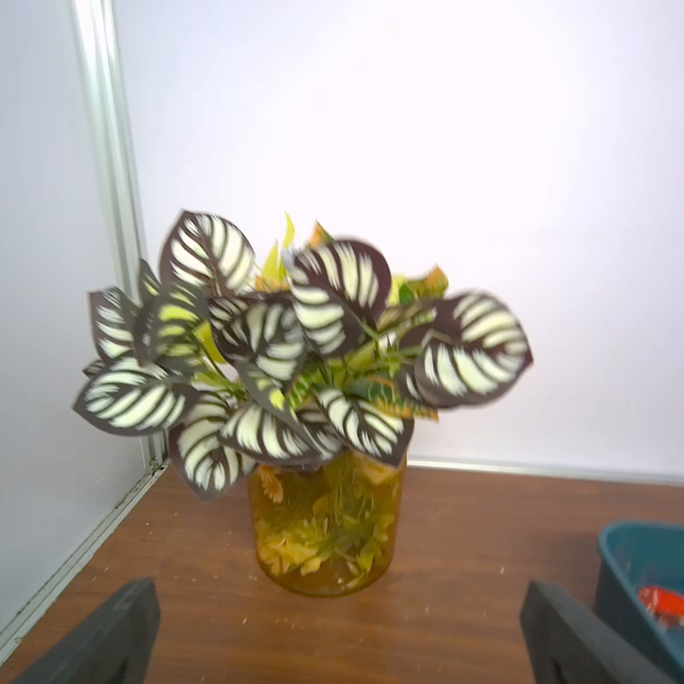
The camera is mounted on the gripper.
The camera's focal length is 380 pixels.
how much further does the gripper need to advance to be level with the amber translucent pot at <325, 514>
[inches] Leave out the unit.
6.7
Which way, and how far, should the hand shift sideways to be centered on the amber translucent pot at <325, 514>? [inches]
left by 0.2
